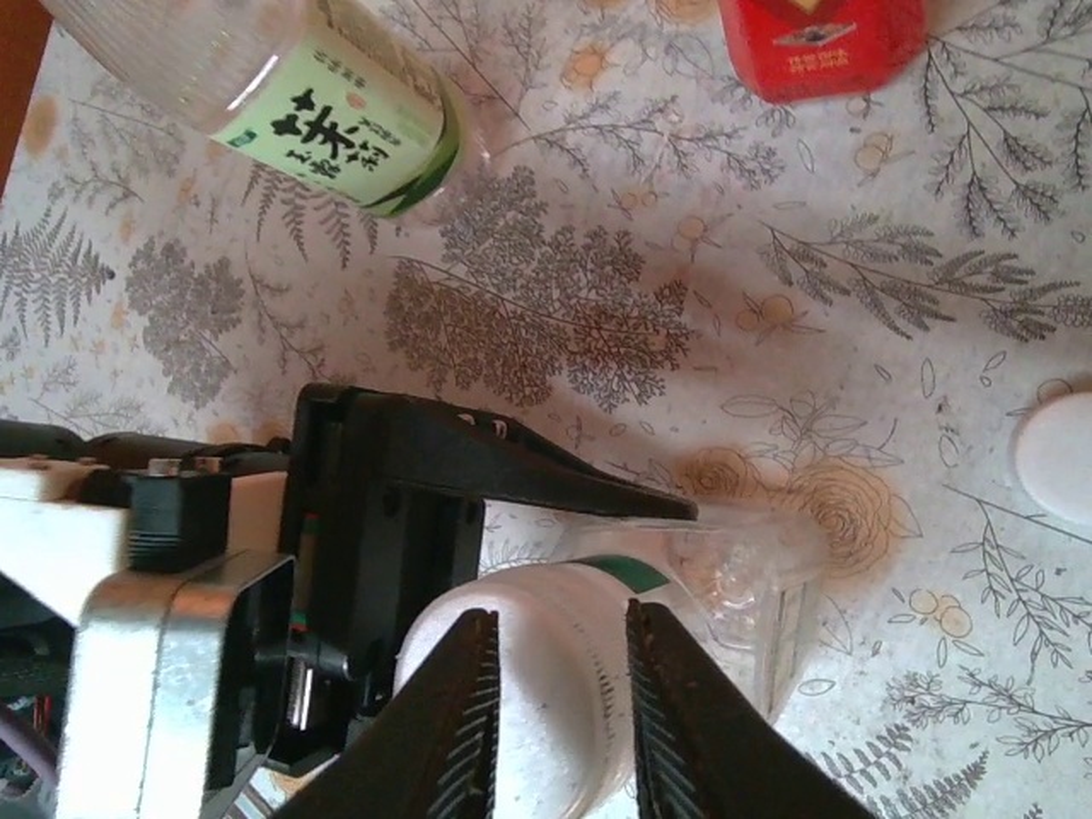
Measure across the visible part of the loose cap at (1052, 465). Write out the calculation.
True span ~ 3.2 cm
Endpoints: (1052, 401), (1052, 511)
Span in pixels = 511 - 401 = 110 px
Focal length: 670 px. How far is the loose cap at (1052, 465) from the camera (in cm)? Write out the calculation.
Distance from the camera = focal length * true span / span in pixels = 670 * 3.2 / 110 = 19.5 cm
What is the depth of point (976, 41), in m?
0.219
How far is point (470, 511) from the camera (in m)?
0.213
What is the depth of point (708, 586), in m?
0.144
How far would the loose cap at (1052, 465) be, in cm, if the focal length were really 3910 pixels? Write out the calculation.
Distance from the camera = focal length * true span / span in pixels = 3910 * 3.2 / 110 = 113.7 cm
